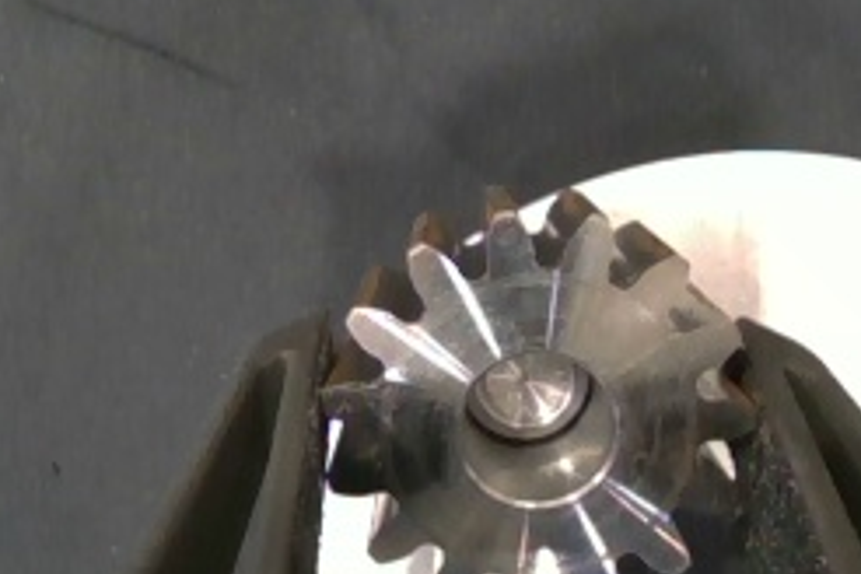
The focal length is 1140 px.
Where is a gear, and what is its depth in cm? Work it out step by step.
Location: (544, 407)
Edge pixels: (347, 330), (695, 478)
Size in pixels = sqrt((695 - 347)^2 + (478 - 330)^2) = 378 px
True size ≈ 3.7 cm
Depth = focal length * true size / size in pixels = 1140 * 3.7 / 378 = 11.2 cm
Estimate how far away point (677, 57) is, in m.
0.154
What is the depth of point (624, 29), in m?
0.154
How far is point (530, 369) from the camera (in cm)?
11.1
